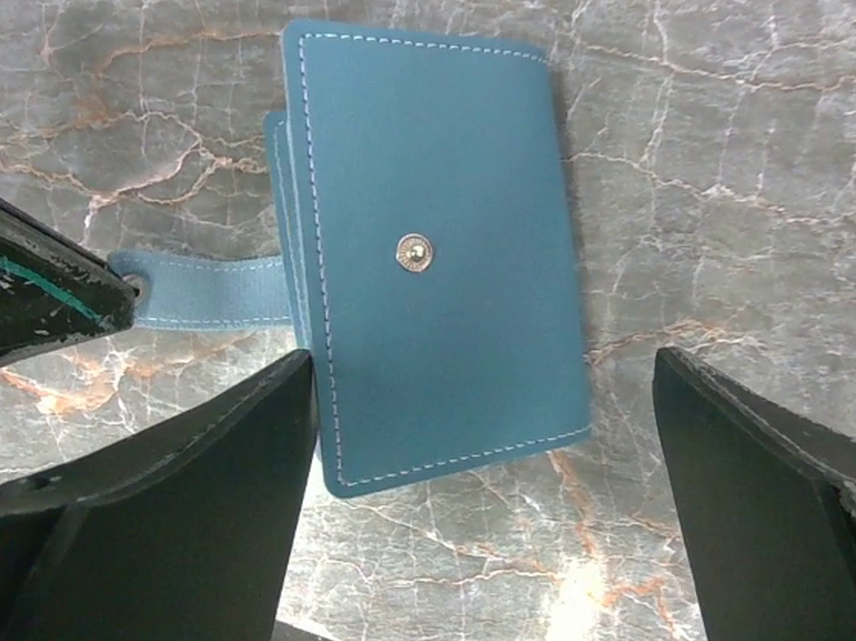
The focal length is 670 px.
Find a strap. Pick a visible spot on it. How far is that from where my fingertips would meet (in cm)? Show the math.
Where the fingertips would meet: pixel (487, 363), depth ~ 14.9 cm
Strap: pixel (217, 295), depth ~ 19.4 cm
Forward = object depth - fingertip depth = 19.4 - 14.9 = 4.5 cm
Right of the fingertips ~ -8.0 cm
Down from the fingertips ~ -1.4 cm
Distance = sqrt(forward**2 + right**2 + down**2) = sqrt(4.5**2 + (-8.0)**2 + (-1.4)**2) = 9.3 cm
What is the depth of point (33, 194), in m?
0.205
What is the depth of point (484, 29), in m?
0.190
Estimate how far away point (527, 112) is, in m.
0.172
